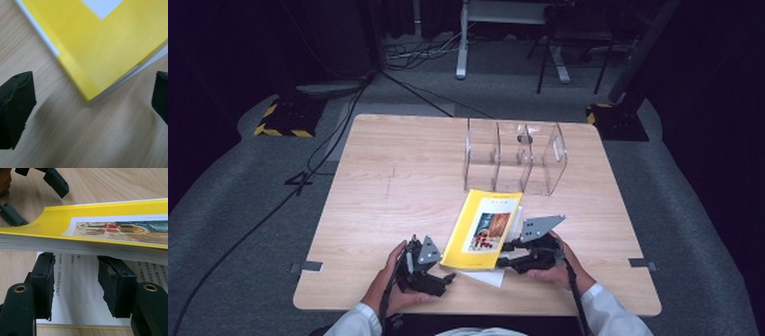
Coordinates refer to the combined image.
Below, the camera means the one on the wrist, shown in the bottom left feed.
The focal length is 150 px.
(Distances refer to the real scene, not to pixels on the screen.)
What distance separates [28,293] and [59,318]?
0.083m

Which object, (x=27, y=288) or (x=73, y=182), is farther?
(x=73, y=182)

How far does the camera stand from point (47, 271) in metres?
0.077

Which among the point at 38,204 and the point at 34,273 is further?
the point at 38,204

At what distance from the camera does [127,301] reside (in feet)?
0.252

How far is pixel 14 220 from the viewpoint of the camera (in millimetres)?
163

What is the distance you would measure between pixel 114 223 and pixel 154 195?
0.369ft

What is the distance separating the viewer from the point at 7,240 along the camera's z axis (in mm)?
89

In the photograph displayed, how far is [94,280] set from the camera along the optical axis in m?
0.153

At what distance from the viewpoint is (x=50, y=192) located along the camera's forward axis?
24.3 centimetres

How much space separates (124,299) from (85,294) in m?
0.073

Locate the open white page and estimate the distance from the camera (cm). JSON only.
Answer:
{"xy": [80, 286], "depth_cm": 14.9}

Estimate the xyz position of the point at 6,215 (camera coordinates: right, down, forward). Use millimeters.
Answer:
(-88, -41, 161)

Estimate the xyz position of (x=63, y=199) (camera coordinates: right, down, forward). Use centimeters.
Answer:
(-3.2, -8.0, 23.0)

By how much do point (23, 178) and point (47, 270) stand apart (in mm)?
260

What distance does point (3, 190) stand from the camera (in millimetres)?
223

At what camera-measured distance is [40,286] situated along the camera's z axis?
7.0cm

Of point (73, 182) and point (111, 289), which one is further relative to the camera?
point (73, 182)
